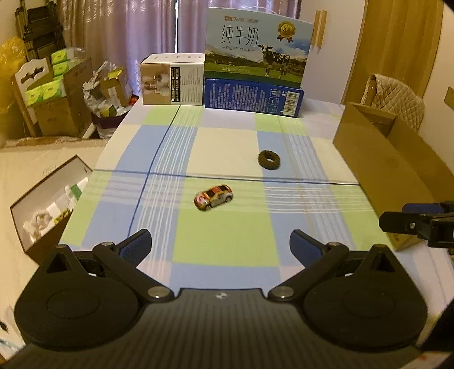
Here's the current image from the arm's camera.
Question: Looking at the small orange-and-silver toy car, how wide is it?
Answer: approx. 31 mm

Question: How much does the small orange-and-silver toy car measure along its longest side?
Answer: approx. 64 mm

